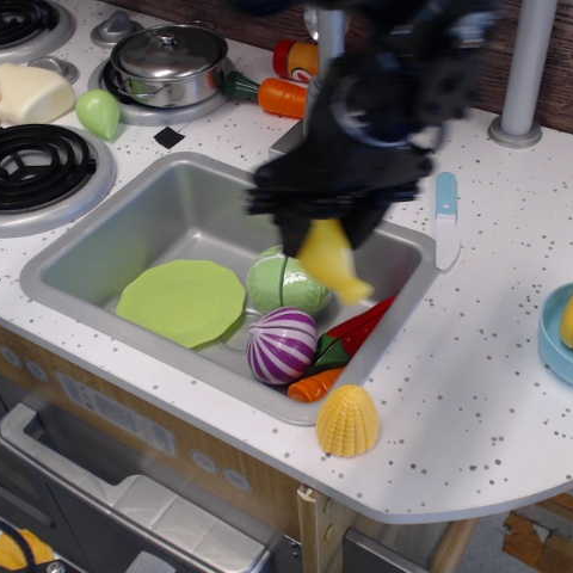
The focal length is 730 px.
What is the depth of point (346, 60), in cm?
34.9
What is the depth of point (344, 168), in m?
0.352
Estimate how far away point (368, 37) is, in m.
0.316
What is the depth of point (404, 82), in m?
0.301
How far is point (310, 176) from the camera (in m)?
0.365
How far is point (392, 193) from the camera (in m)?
0.394
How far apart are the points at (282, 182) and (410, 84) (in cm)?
8.7
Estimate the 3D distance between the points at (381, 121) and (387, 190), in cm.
7.7
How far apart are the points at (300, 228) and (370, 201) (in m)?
0.042
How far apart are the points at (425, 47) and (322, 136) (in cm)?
10.7
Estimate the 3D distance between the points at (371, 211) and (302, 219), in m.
0.042
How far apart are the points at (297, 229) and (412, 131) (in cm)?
8.6
